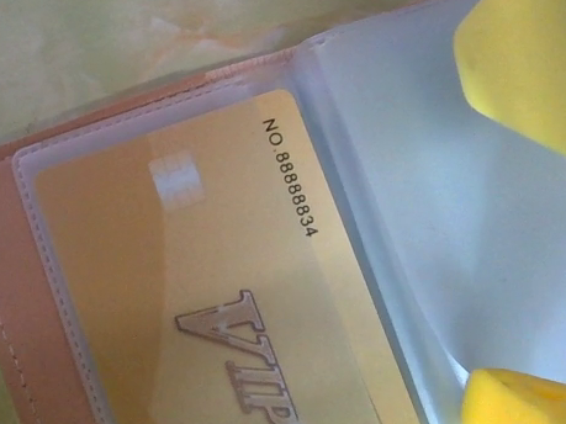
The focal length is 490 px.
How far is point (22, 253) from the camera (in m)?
0.099
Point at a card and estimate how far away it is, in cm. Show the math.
Pixel: (247, 386)
Edge pixels: (88, 384), (367, 287)
Apparent span = sqrt((367 - 88)^2 + (384 - 287)^2) = 295 px
Physical span: about 6.0 cm
Depth = focal length * physical span / apparent span = 490 * 6.0 / 295 = 10.0 cm
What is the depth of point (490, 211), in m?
0.104
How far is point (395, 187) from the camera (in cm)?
10.4
